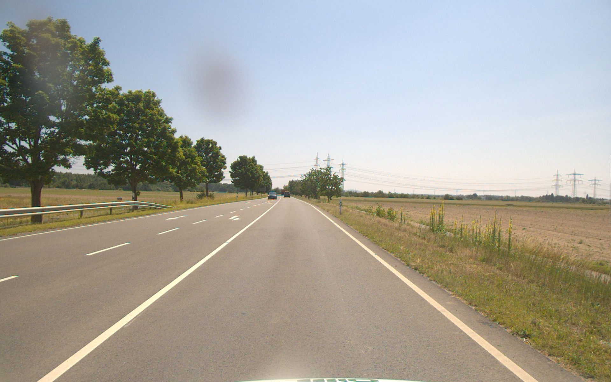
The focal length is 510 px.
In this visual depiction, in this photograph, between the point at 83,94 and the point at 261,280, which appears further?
the point at 83,94

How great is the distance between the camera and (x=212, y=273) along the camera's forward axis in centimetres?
946

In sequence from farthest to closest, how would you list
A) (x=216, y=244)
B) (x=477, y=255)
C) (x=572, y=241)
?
(x=572, y=241) → (x=216, y=244) → (x=477, y=255)

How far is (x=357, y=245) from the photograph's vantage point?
577 inches

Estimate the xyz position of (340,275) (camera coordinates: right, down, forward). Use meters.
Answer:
(0.56, 1.53, 9.44)

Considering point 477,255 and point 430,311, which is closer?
point 430,311

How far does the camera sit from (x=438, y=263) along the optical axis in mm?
10698

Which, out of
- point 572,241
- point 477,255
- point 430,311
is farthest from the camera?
point 572,241

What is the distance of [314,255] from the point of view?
1227 centimetres

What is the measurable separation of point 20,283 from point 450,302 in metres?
6.64

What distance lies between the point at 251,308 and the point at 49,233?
14.1m

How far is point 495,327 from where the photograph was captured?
5872mm

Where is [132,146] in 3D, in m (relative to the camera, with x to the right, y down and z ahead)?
(-13.37, -2.99, 38.65)

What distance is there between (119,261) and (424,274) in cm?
636

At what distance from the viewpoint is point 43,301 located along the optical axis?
23.2ft

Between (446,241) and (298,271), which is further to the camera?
(446,241)

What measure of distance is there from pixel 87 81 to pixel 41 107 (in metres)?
4.85

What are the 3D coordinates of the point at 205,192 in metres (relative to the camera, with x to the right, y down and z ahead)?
(-14.64, 0.59, 71.57)

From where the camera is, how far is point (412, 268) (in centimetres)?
1021

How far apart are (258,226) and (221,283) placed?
13.6 m

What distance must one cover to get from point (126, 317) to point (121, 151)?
34.9m

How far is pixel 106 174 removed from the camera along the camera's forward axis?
41031 mm

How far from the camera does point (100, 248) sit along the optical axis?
1330 centimetres
